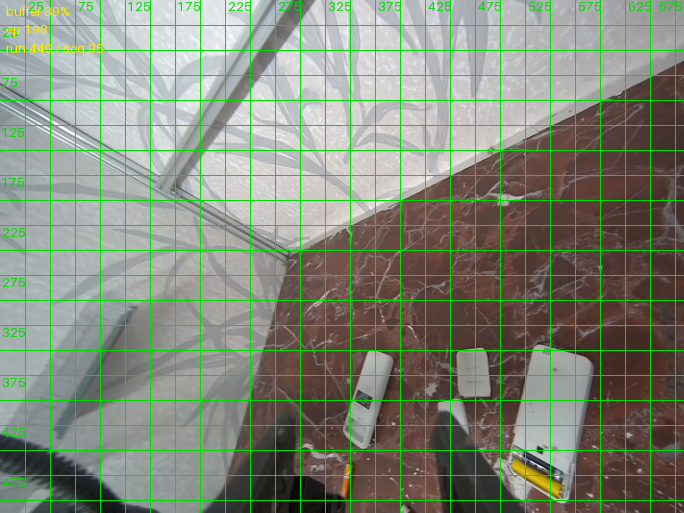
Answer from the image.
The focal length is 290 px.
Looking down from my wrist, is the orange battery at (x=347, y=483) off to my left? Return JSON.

{"result": true}

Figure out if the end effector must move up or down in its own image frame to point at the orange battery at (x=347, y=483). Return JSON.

{"result": "down"}

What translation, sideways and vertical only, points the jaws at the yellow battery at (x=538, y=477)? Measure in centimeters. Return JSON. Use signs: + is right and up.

{"right_cm": 17.8, "up_cm": -22.0}

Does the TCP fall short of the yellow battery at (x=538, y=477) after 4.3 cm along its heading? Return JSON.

{"result": true}

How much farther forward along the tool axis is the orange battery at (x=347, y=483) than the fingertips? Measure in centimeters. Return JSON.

{"result_cm": 18.8}

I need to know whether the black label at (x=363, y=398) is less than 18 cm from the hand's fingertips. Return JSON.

{"result": false}

